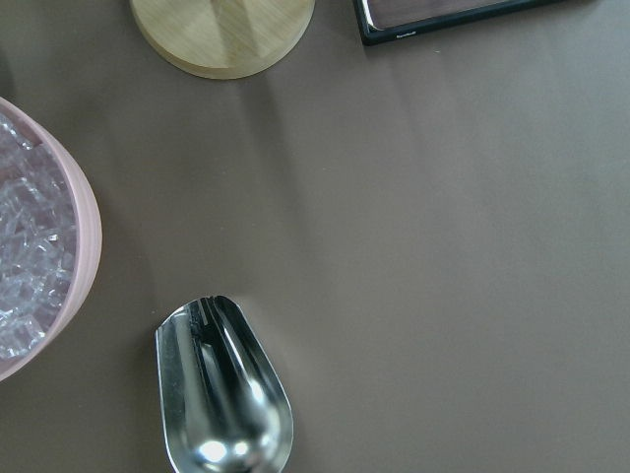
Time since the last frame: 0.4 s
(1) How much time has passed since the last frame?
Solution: 0.4 s have passed since the last frame.
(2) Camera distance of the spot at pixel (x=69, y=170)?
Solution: 28.3 centimeters.
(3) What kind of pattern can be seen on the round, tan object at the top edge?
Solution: It has a pattern of fine lines like wood grain.
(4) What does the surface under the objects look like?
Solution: It is a flat, plain grey-brown surface.
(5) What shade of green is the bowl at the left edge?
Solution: It's pink, not green.
